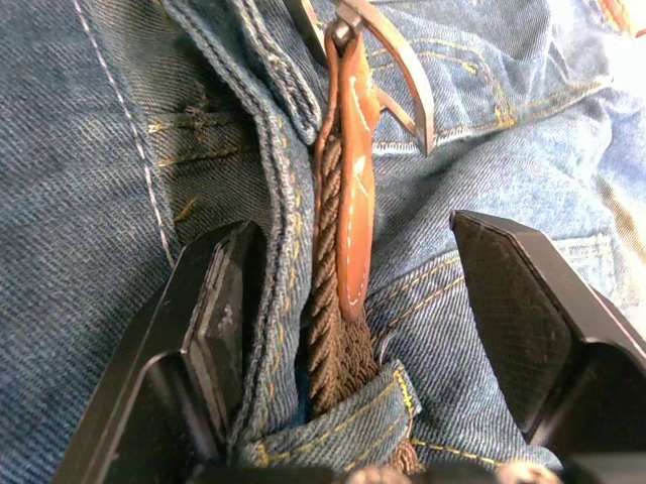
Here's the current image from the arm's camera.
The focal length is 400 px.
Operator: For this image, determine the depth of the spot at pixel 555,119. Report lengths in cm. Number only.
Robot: 20.2
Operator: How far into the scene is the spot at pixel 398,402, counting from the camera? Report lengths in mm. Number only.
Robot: 95
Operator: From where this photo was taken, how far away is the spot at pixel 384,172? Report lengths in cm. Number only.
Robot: 13.1
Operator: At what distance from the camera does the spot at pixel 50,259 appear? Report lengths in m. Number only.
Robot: 0.075
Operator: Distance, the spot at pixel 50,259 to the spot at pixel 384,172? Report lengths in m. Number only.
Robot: 0.095
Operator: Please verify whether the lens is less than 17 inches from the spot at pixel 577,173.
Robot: yes
